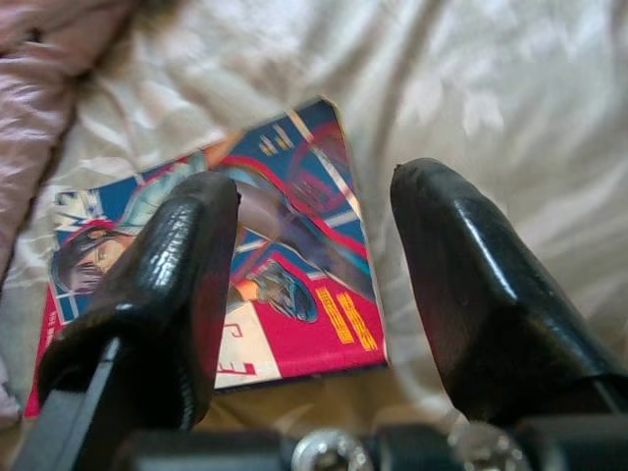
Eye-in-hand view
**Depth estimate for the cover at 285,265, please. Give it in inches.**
The cover at 285,265 sits 8.7 inches from the camera.

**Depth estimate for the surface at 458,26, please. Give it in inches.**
The surface at 458,26 sits 10.4 inches from the camera.

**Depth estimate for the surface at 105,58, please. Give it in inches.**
The surface at 105,58 sits 15.0 inches from the camera.

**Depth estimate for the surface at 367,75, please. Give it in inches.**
The surface at 367,75 sits 10.7 inches from the camera.

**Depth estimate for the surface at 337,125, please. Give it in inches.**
The surface at 337,125 sits 9.5 inches from the camera.

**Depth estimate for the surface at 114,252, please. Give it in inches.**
The surface at 114,252 sits 10.6 inches from the camera.

